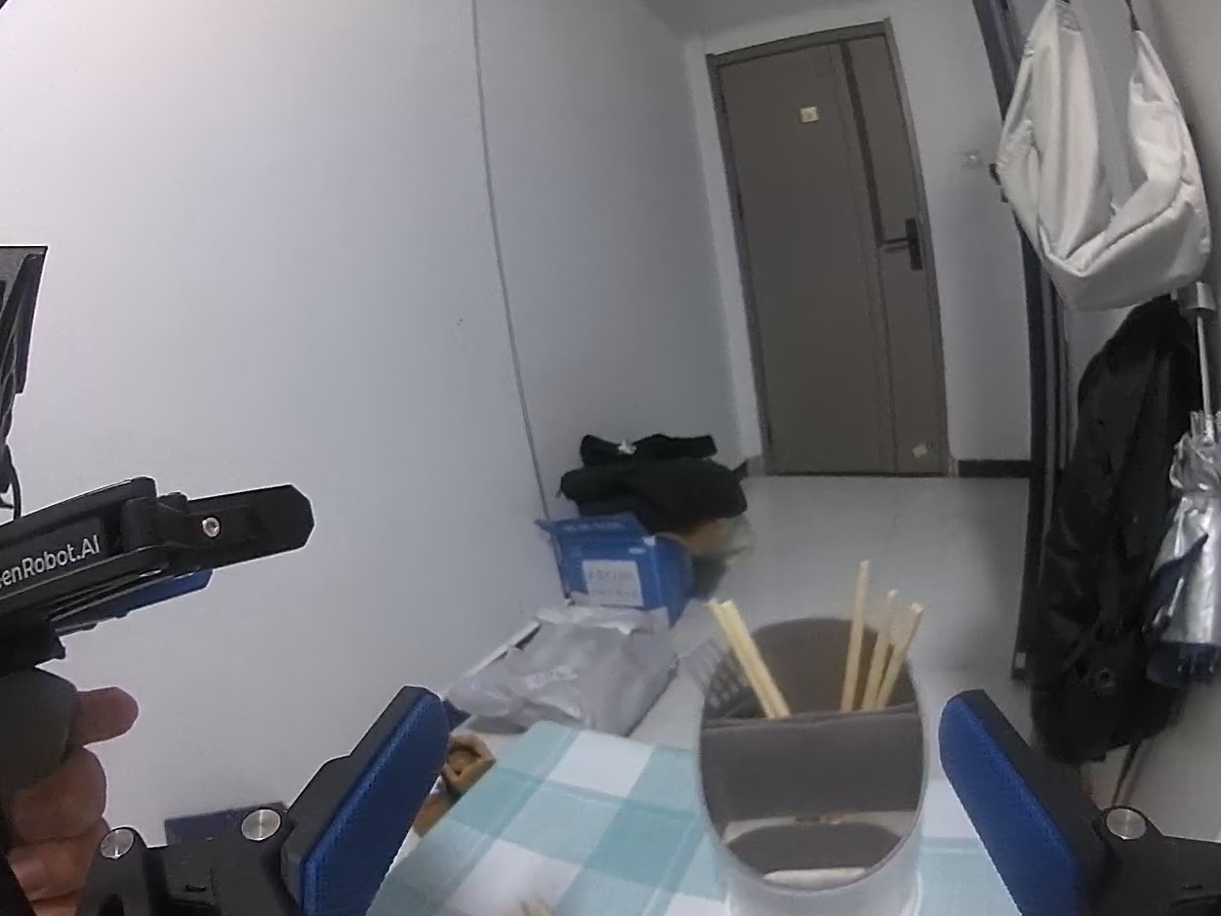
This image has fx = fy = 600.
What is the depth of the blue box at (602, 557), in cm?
160.6
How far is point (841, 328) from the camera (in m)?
2.442
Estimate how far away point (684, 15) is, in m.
2.020
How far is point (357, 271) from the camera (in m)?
0.970
